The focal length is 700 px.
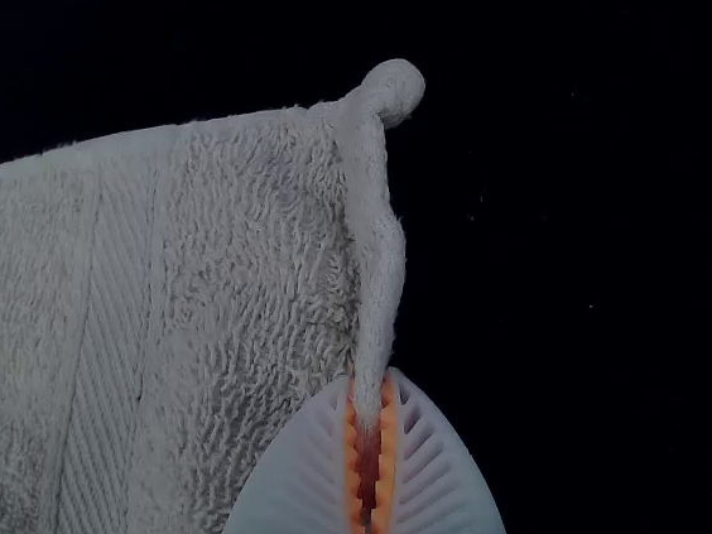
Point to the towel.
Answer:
(232,248)

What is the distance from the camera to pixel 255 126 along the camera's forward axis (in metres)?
0.139

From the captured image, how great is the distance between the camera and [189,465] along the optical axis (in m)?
0.123

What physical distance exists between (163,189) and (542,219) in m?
0.077

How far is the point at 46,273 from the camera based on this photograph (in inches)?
5.69

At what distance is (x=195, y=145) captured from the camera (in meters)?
0.142

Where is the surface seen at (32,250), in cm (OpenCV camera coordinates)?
(-7.6, -0.4, 14.8)

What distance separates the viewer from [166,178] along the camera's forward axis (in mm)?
142

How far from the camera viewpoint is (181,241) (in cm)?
13.7

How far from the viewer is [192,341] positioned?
0.130 m

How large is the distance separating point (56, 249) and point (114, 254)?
0.059ft

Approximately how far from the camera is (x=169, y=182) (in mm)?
142

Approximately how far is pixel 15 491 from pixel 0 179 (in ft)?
0.265

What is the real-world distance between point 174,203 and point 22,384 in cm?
5.4

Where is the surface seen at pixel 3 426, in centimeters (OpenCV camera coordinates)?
(-8.0, 3.6, 13.6)
